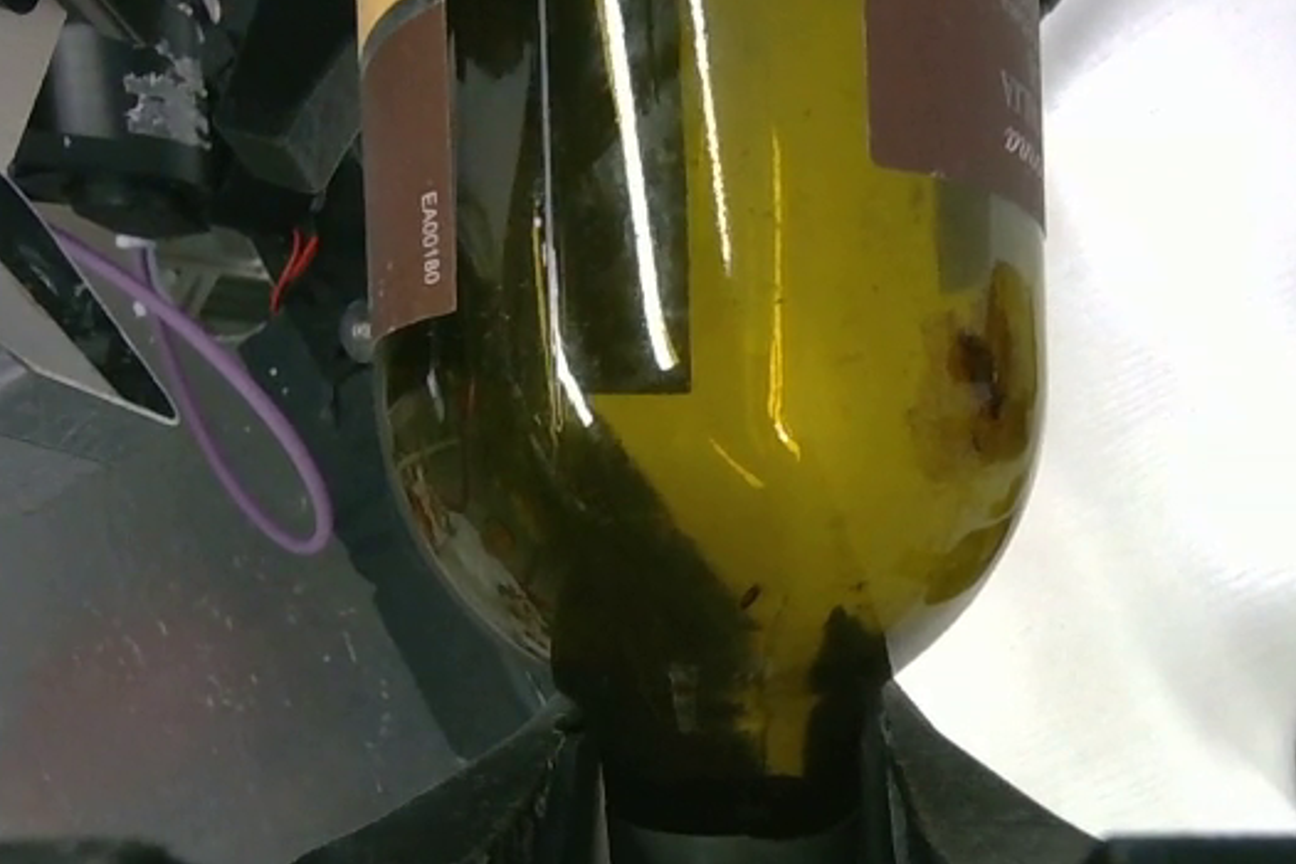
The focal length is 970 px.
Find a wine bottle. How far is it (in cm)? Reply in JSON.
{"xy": [704, 198], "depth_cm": 9.2}
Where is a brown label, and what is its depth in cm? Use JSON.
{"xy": [951, 3], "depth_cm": 9.7}
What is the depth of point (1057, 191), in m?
0.37
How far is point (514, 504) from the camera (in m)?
0.10
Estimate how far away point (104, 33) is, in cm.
34.3
